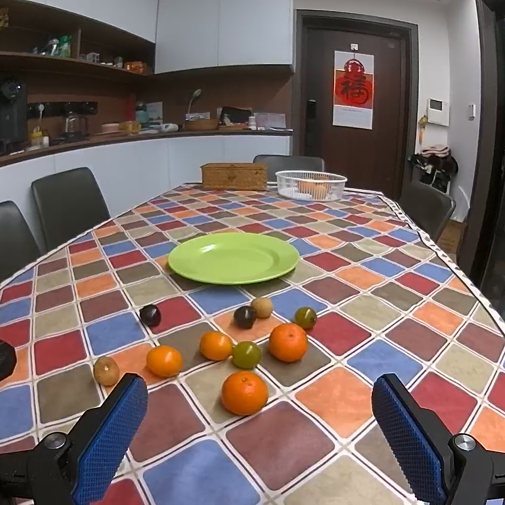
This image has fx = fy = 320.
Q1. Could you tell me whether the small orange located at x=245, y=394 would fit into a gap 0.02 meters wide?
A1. no

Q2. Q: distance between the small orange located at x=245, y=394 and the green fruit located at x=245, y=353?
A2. 0.062 meters

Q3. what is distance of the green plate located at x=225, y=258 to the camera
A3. 0.549 meters

